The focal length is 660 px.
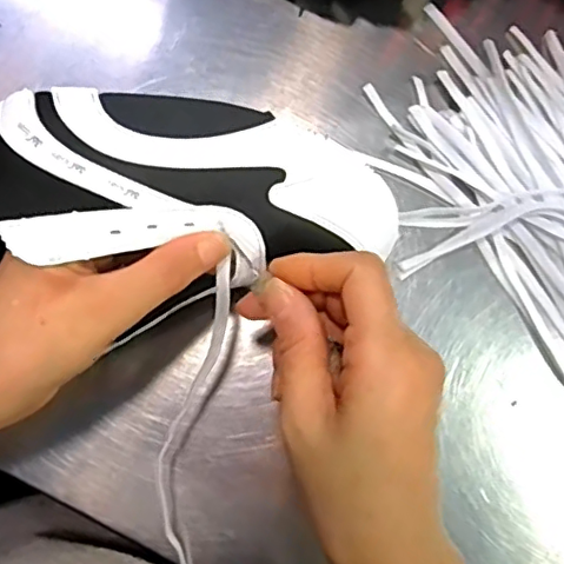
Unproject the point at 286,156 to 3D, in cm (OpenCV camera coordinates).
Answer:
(0.2, -5.5, 28.1)

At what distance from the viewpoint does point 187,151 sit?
0.270 meters

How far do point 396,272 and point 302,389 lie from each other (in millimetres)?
148

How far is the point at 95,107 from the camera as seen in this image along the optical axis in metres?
0.268

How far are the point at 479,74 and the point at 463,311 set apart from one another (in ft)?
0.462

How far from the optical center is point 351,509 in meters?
0.244

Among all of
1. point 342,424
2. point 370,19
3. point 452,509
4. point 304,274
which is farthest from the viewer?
point 370,19

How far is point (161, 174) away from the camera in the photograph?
265 millimetres

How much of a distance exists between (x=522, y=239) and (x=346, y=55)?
152 millimetres

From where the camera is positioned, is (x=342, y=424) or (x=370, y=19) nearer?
(x=342, y=424)

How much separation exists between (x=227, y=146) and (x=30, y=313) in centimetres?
10.4

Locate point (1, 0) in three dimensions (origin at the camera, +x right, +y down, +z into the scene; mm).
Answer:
(-177, -177, 395)

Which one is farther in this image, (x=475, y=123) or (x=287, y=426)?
(x=475, y=123)

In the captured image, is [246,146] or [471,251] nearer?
[246,146]

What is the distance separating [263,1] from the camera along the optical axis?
405 mm

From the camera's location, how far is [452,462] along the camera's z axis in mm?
380

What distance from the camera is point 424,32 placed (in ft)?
1.316

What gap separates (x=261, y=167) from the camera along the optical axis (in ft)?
0.913

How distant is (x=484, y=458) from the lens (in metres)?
0.379

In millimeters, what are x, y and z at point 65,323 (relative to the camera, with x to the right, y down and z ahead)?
(-83, 16, 250)

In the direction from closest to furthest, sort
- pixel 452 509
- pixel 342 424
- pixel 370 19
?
pixel 342 424
pixel 452 509
pixel 370 19

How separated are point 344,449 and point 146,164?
0.134m

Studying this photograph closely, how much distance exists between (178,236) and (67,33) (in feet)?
0.659
